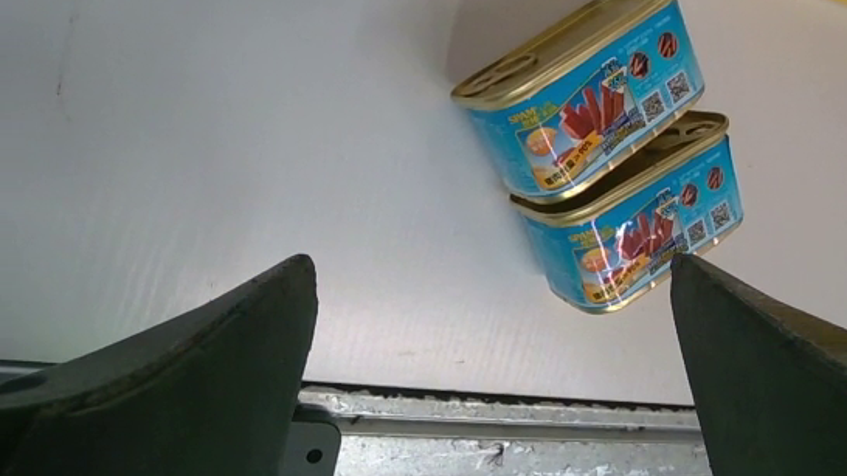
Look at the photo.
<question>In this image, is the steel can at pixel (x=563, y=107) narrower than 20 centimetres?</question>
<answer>yes</answer>
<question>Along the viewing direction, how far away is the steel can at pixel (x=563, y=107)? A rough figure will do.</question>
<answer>approx. 23 centimetres</answer>
